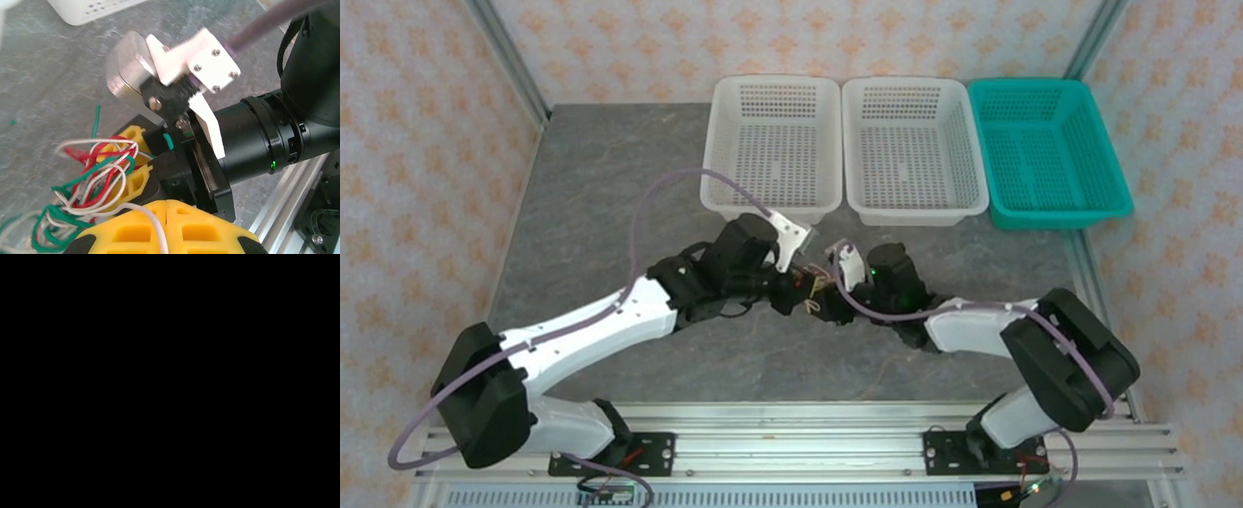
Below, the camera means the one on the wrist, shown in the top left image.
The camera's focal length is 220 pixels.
**Question:** I want the depth gap: how far behind the point at [121, 74] is the point at [127, 132] (centimeters)?
**Answer:** 6.6

**Question:** I want the depth gap: how far behind the point at [217, 149] is the point at [69, 39] (centimeters)?
**Answer:** 14.7

**Question:** I want the depth gap: how far behind the point at [317, 108] is the point at [103, 19] (centimeters)?
**Answer:** 18.5

**Question:** Please report the distance between the lens and the point at [308, 110]. Give it in centimeters.
**Answer:** 13.8

